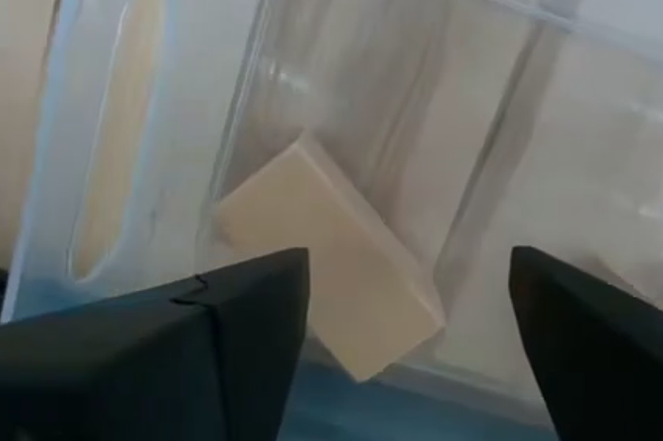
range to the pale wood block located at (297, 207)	134 millimeters.
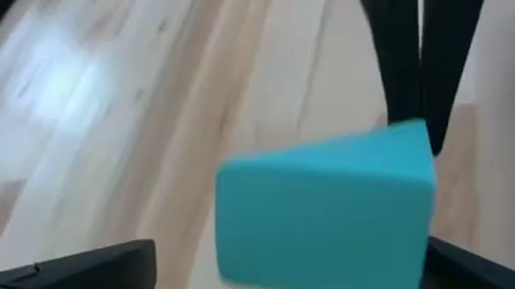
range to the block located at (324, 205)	90 millimeters.
